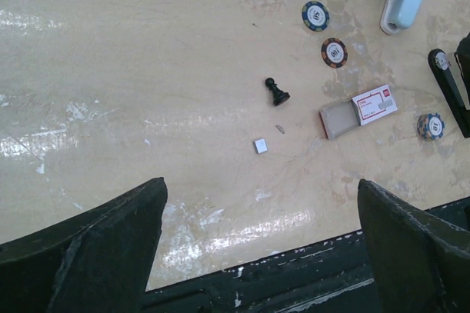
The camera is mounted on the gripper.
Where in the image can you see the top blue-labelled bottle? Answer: No top blue-labelled bottle in view, so I can't say.
Find a black pawn and give the pixel. Answer: column 278, row 91
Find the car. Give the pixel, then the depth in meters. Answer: I don't see any car in this image.
